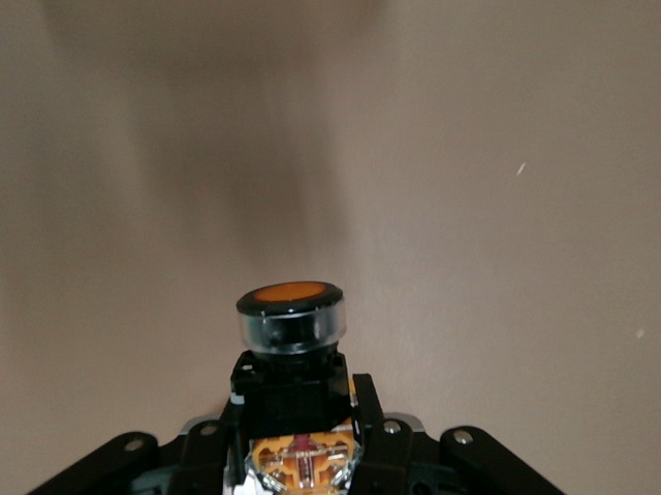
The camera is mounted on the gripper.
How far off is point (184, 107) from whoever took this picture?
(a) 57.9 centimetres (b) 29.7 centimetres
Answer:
b
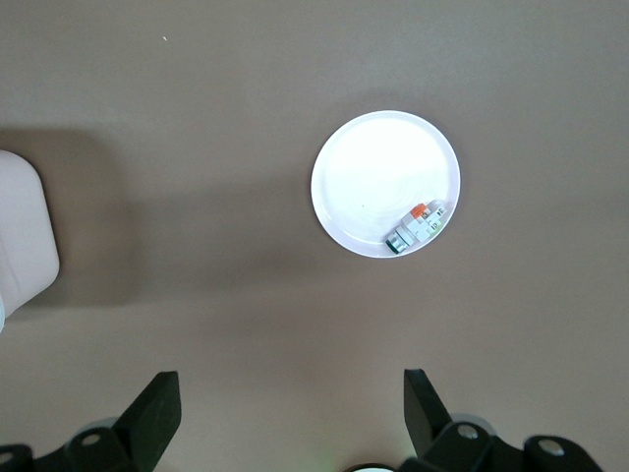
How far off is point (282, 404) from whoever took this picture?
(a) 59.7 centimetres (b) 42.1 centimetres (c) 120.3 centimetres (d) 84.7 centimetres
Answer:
a
